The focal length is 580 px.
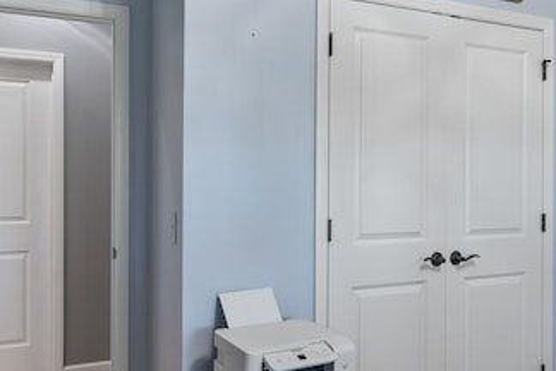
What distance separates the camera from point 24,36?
375 centimetres

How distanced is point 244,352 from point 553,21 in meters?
2.35

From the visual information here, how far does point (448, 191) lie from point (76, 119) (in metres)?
2.54

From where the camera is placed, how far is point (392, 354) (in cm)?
257

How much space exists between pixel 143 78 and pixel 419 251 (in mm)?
1572

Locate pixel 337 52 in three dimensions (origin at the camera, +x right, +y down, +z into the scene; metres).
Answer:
(0.25, -0.57, 2.45)

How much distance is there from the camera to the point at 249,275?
2.29 meters

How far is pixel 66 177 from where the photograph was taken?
12.9ft

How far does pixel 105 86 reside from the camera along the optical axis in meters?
4.00

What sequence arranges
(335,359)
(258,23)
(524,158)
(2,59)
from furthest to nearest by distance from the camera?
(2,59) > (524,158) > (258,23) > (335,359)

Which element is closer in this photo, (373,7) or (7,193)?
(373,7)

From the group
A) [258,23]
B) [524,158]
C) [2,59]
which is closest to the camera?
[258,23]

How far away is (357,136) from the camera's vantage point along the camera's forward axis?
250cm

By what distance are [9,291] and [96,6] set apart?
215cm

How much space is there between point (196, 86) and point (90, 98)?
2028 mm

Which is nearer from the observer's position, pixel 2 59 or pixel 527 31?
pixel 527 31

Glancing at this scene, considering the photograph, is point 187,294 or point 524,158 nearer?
point 187,294

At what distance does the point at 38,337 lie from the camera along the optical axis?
156 inches

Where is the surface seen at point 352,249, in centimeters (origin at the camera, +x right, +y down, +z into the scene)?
(33, 28, 249)

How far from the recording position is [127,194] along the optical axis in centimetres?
287

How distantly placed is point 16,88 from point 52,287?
134 cm

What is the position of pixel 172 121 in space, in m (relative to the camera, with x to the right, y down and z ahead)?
(-0.43, -0.26, 2.38)

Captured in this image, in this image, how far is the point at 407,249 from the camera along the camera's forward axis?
8.53 feet
